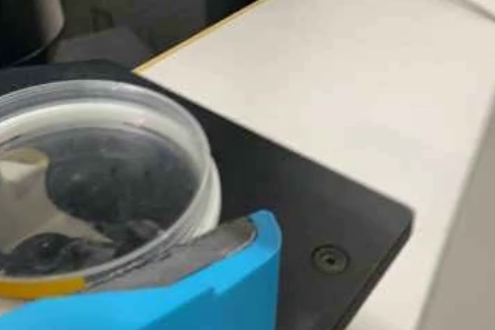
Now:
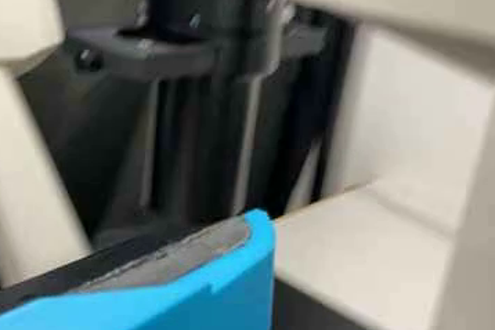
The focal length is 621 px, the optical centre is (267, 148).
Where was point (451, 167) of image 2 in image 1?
out of view
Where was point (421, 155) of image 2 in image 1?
out of view
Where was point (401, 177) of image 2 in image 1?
out of view
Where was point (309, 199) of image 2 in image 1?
out of view
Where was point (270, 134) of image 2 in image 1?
out of view
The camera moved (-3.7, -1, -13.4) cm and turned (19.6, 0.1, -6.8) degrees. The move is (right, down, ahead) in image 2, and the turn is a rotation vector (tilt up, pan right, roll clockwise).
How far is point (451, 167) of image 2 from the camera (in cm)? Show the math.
Match in image 1: out of view, so can't triangulate
Estimated depth: about 101.5 cm
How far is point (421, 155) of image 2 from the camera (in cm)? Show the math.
Match in image 1: out of view, so can't triangulate
Estimated depth: about 104.5 cm
